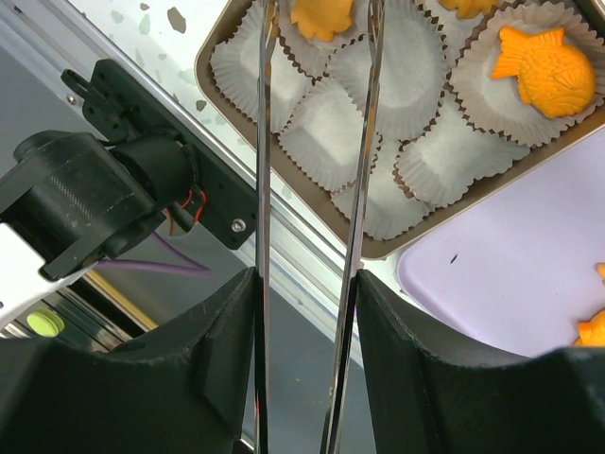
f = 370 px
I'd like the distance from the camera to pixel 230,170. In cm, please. 33.3 cm from the camera.
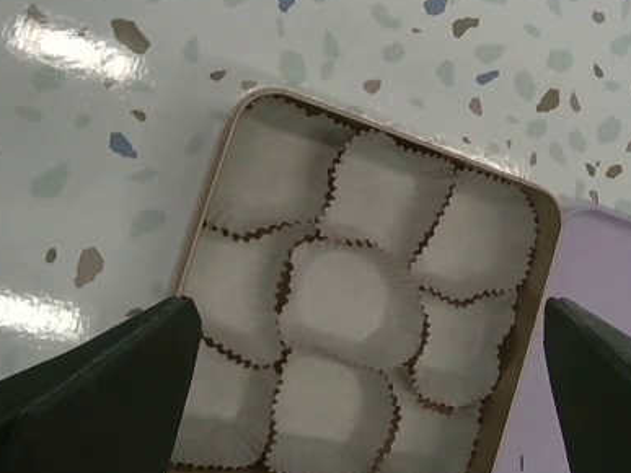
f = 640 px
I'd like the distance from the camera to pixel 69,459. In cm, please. 9.5 cm from the camera.
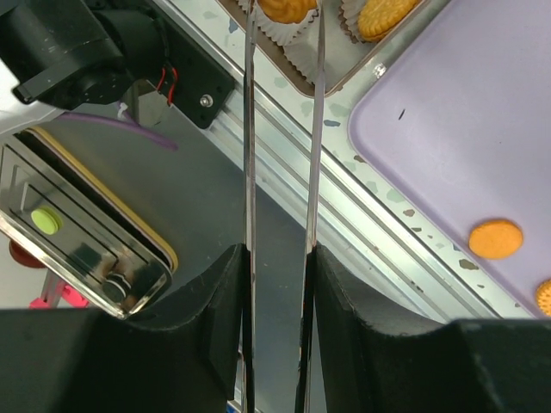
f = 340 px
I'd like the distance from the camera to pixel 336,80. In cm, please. 28.8 cm from the camera.
